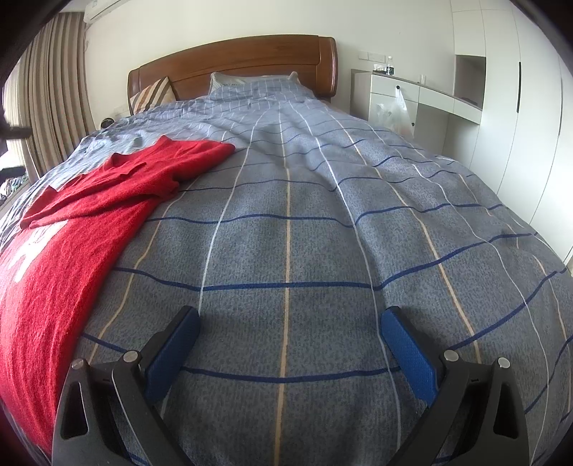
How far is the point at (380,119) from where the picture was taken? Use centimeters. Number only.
129.3
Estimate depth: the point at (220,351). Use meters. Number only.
0.083
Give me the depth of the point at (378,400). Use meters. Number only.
0.067
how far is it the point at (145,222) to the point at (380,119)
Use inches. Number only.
64.6
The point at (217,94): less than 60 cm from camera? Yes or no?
no
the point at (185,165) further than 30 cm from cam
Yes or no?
no
